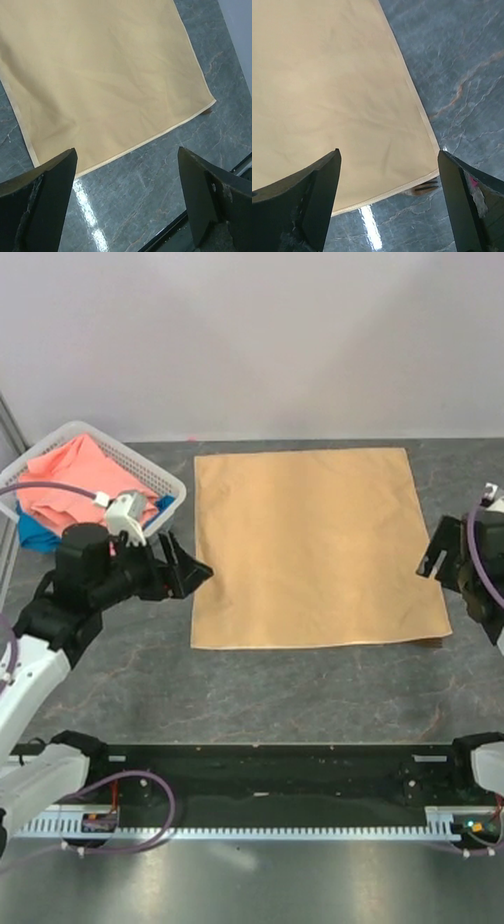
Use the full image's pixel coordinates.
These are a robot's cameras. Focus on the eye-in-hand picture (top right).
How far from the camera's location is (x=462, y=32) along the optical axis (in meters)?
0.296

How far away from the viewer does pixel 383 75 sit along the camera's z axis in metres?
0.320

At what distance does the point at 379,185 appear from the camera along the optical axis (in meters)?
0.314

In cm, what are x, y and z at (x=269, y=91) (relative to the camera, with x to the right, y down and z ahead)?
(-18.5, -6.0, 36.3)

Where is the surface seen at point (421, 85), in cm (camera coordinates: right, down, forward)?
(6.6, -6.0, 30.6)

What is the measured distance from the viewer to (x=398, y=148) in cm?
31.0

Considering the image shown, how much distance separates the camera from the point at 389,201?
30.9 centimetres

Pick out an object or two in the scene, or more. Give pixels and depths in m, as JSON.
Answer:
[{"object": "napkin", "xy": [314, 89], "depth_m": 0.344}, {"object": "dark tines", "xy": [424, 188], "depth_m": 0.298}]

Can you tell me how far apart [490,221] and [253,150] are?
389 mm

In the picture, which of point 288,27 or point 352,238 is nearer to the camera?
point 352,238

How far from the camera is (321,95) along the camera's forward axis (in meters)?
0.341

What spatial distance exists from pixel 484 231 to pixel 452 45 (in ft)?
0.931

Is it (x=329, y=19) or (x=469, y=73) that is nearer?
(x=469, y=73)

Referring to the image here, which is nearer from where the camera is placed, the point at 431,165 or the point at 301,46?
the point at 431,165

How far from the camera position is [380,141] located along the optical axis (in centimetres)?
31.6

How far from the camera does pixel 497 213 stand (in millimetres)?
65

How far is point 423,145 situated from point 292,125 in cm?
21.7

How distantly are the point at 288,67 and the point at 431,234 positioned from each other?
1.151 feet
